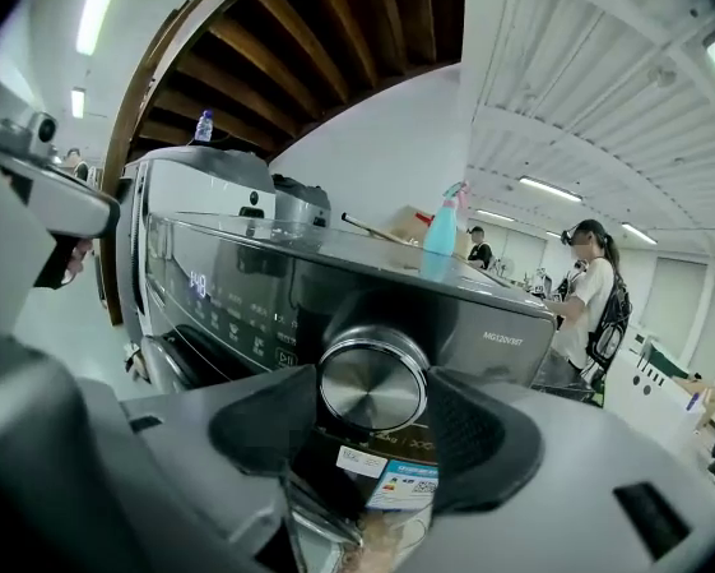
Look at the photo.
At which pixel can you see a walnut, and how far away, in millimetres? The camera can't see the walnut from here.
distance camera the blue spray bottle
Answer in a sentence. In this image, the depth of the blue spray bottle is roughly 456 mm.
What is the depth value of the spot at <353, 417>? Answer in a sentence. The spot at <353, 417> appears at a camera distance of 99 mm.
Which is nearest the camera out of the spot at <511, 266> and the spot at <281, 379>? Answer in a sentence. Out of the spot at <511, 266> and the spot at <281, 379>, closest to the camera is the spot at <281, 379>.
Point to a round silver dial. <374, 384>
